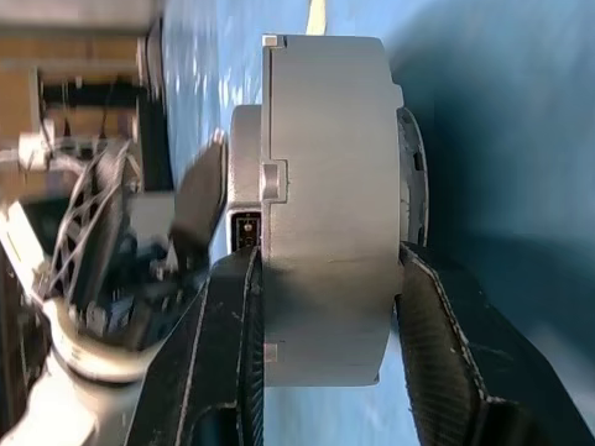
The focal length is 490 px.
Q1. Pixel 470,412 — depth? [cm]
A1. 6.3 cm.

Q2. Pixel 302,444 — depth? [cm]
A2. 24.0 cm.

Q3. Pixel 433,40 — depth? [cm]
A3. 12.1 cm.

